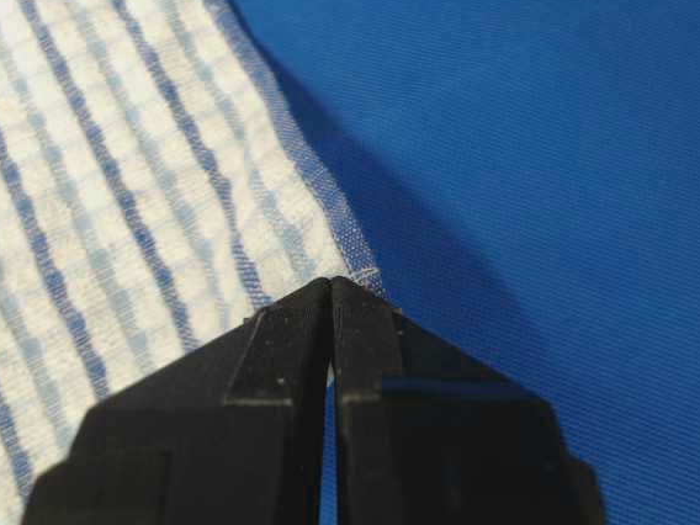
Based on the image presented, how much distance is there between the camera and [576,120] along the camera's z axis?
0.763 feet

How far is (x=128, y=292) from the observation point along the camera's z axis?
0.205 m

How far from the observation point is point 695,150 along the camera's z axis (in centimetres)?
22.9

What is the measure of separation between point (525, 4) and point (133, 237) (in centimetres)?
13.6

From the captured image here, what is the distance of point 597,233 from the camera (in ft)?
0.720

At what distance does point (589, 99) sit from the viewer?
23.5 centimetres

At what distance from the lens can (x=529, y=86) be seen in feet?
0.782

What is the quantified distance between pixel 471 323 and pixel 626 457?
5.0cm

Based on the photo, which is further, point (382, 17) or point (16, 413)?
point (382, 17)

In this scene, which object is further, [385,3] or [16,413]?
[385,3]

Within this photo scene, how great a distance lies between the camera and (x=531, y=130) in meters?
0.232

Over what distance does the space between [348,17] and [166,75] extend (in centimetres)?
5.8

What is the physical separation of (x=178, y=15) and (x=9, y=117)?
0.188ft

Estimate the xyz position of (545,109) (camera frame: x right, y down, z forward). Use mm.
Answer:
(57, -45, 235)

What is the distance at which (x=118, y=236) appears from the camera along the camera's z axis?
0.212 metres

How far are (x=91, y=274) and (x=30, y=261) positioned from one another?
0.018 metres

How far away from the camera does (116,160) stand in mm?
220

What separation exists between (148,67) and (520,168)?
0.362 ft

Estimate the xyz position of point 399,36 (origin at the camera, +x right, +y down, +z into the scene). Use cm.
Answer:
(1.5, -6.8, 24.3)

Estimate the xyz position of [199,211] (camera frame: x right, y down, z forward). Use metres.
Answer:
(-0.040, -0.014, 0.213)
